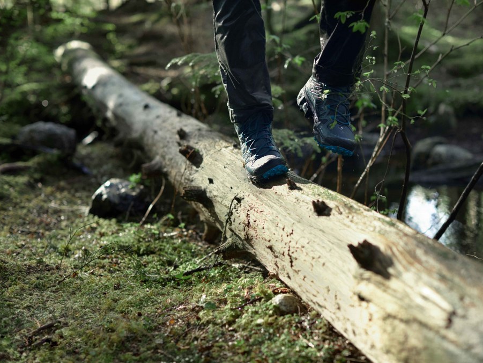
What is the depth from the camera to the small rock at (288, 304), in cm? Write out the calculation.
Opposite edges: (270, 300), (305, 311)
Actual size across the line of sight ≈ 21.4 cm
Size in the image = √((305 − 270)² + (311 − 300)²) = 37 px
Focal length ≈ 430 px
Depth = focal length × actual size / size in the image = 430 × 21.4 / 37 = 248.7 cm
